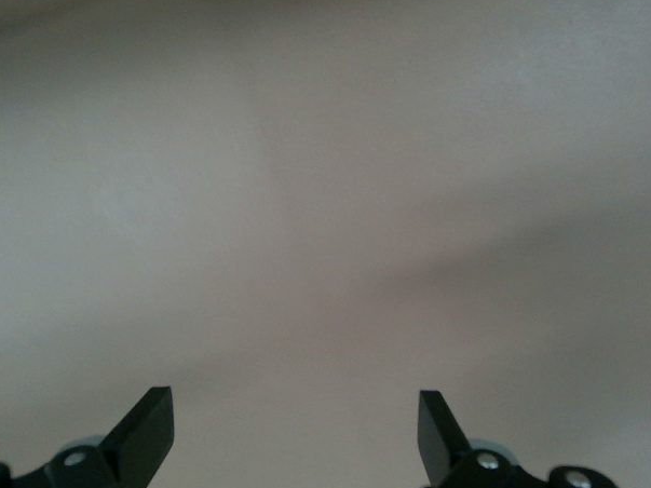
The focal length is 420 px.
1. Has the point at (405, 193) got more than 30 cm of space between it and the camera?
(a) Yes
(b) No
a
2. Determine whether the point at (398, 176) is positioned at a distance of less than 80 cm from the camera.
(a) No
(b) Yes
b
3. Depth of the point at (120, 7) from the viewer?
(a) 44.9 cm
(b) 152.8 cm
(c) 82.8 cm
a
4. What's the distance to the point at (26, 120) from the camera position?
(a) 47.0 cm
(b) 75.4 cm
a
